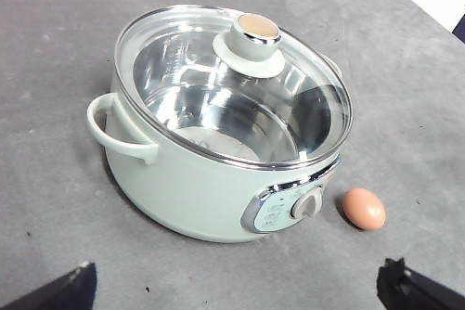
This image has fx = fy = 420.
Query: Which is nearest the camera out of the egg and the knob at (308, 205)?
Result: The knob
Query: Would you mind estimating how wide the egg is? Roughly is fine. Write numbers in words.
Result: Fifty-seven millimetres
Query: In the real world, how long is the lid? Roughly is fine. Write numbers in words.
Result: Two hundred thirty-nine millimetres
